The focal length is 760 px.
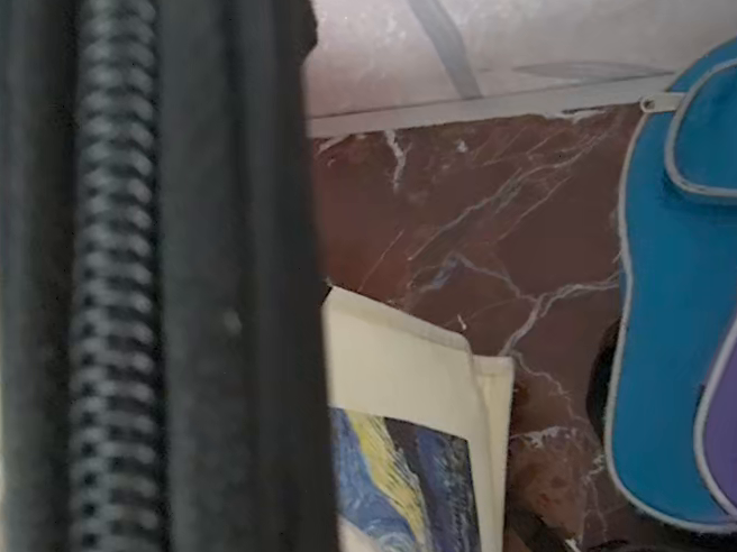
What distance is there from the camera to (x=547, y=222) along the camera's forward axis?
555 millimetres

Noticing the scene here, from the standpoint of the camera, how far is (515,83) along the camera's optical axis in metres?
0.639

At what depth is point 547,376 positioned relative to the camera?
500 millimetres

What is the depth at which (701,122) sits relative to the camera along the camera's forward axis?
0.475 metres

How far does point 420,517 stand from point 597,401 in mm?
158

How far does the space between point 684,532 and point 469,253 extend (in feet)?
0.745

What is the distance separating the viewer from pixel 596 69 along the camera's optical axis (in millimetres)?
605

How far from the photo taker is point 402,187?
635 millimetres

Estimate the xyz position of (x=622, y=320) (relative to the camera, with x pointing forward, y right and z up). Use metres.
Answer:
(0.462, 0.135, -0.026)

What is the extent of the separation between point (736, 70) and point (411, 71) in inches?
9.68

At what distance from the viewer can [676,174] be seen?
46.5cm

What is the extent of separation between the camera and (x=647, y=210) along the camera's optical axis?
0.479 m

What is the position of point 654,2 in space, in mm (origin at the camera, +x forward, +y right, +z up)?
(543, 167, 153)

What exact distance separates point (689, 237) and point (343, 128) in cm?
32.8

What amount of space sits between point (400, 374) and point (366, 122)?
347 millimetres

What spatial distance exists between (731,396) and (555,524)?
11.8 cm

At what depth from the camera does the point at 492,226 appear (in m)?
0.575

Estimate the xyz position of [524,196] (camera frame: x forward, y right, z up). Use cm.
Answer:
(57.3, 10.0, 4.8)
